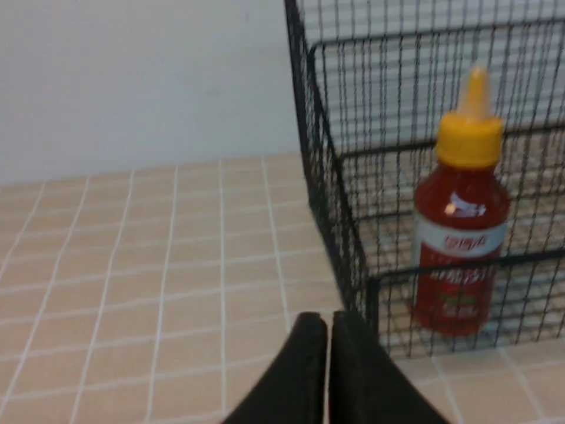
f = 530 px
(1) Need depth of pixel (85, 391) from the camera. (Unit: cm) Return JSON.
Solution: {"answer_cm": 36.4}
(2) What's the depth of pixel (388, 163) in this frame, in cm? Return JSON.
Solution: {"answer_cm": 57.5}
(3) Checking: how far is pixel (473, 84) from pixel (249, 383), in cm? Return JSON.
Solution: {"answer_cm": 23.2}
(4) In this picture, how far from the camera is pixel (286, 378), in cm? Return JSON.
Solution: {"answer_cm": 8.6}
